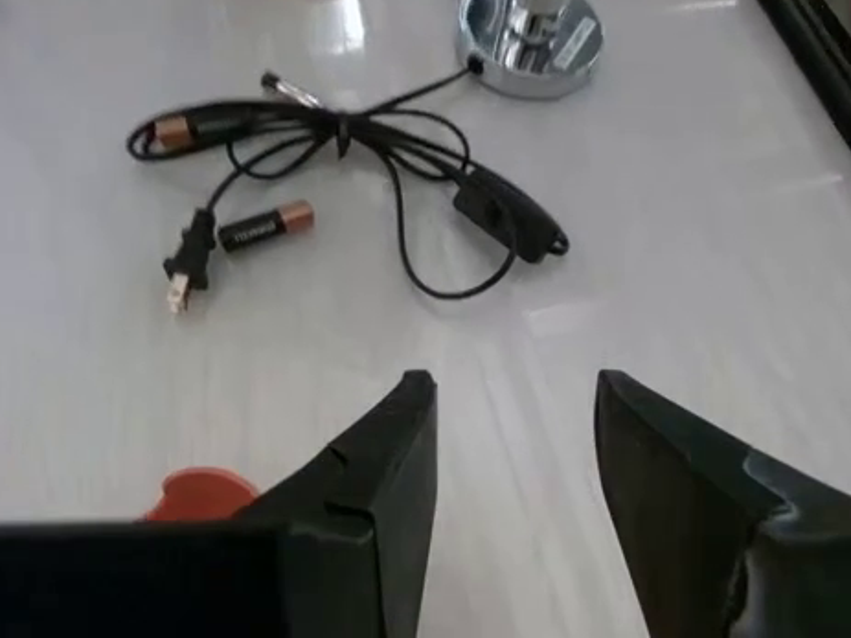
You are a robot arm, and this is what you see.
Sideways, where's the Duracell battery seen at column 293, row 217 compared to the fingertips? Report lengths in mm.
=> 105 mm to the left
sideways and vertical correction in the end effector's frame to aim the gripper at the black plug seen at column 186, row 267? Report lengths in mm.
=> 150 mm to the left / 30 mm down
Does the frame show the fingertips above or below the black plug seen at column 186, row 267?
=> Below
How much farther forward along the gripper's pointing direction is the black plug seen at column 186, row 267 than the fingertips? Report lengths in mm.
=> About 187 mm
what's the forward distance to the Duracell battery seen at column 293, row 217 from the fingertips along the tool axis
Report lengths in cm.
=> About 22.1 cm
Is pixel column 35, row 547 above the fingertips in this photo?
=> No
